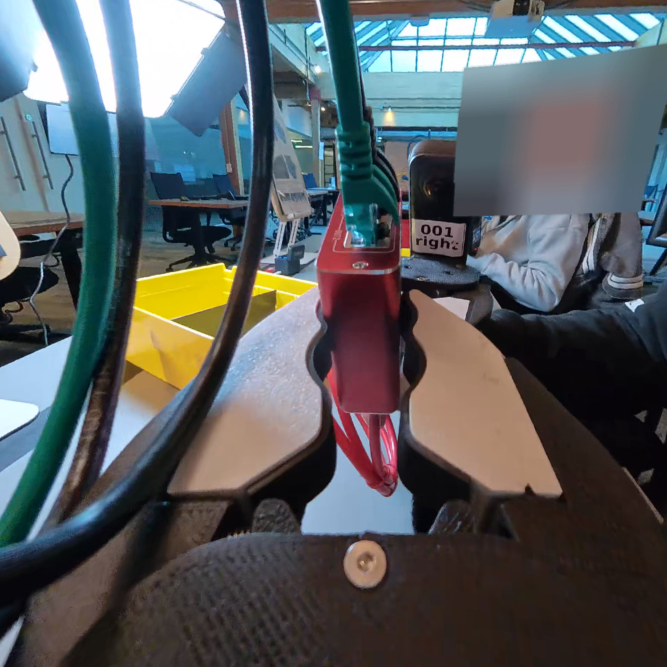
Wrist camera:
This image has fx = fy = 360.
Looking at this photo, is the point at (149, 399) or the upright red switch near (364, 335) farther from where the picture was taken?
the point at (149, 399)
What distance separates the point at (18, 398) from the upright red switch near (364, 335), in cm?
51.8cm
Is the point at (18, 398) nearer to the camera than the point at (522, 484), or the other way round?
the point at (522, 484)
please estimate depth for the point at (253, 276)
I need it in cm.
8.2cm
